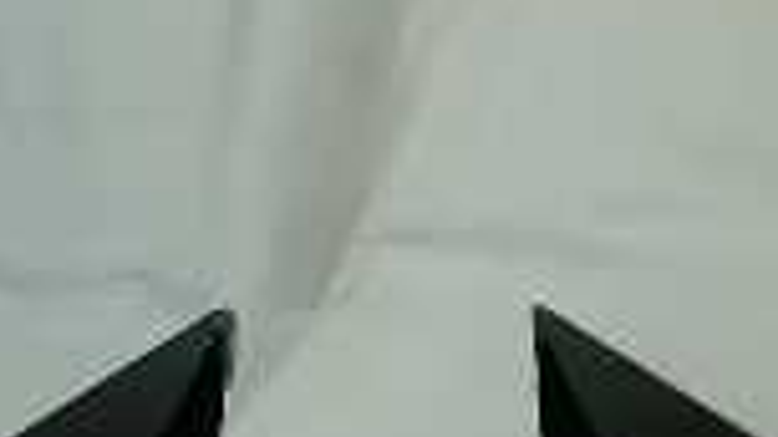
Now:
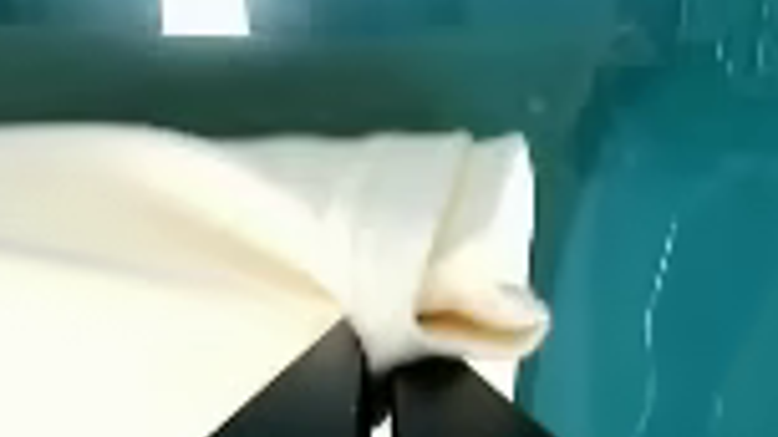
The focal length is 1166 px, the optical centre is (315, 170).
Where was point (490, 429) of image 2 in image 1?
on the gripper
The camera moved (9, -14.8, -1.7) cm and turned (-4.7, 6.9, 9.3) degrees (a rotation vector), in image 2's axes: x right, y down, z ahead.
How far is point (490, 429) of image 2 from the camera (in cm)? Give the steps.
Same point in image 1: it moves with the camera, so can't triangulate
Depth by eye ~ 12.4 cm
